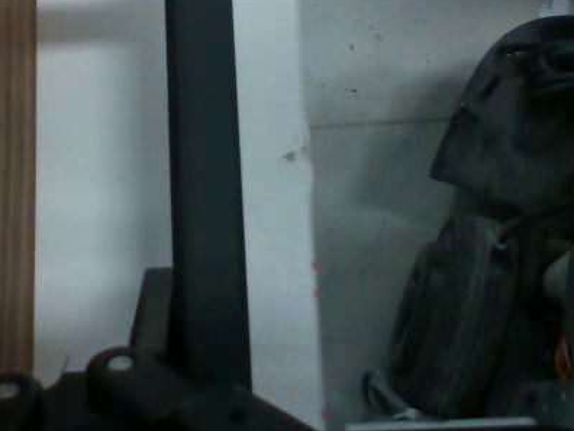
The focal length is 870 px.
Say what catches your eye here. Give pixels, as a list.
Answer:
- handle [202,124]

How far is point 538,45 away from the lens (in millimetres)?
673

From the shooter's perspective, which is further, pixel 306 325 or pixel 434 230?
pixel 434 230

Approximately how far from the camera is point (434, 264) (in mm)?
671

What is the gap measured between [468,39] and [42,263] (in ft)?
2.149

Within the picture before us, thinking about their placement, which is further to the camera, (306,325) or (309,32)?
(309,32)

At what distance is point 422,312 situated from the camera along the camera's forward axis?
0.666 metres

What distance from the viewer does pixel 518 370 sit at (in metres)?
0.639

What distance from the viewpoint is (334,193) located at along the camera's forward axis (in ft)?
2.583

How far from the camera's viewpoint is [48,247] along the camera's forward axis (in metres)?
0.240

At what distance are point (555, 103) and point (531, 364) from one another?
19.1 cm

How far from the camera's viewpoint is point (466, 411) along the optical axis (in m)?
0.639

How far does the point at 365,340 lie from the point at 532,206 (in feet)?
0.613

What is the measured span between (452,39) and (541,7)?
89 mm

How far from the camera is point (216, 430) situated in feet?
0.367

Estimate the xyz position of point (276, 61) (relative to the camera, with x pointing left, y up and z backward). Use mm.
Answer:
(3, 45, -255)

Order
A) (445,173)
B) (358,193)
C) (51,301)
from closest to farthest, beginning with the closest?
(51,301) → (445,173) → (358,193)

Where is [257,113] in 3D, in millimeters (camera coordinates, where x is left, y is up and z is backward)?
(9, 29, -251)
